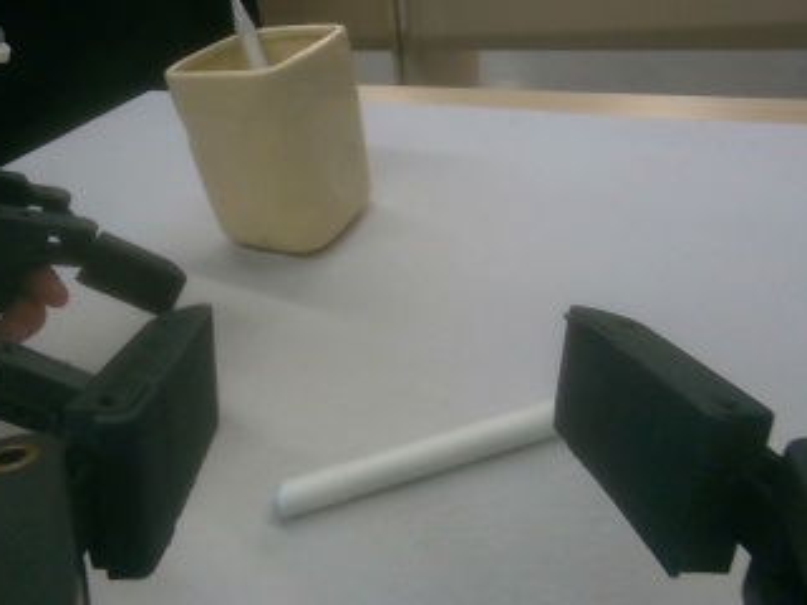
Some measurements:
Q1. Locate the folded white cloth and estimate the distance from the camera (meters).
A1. Not in this picture

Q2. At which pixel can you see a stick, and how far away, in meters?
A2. (422, 460), 0.200 meters

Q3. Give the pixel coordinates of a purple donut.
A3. No purple donut in view

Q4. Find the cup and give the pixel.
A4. (276, 139)

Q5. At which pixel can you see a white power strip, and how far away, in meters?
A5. Not in the image

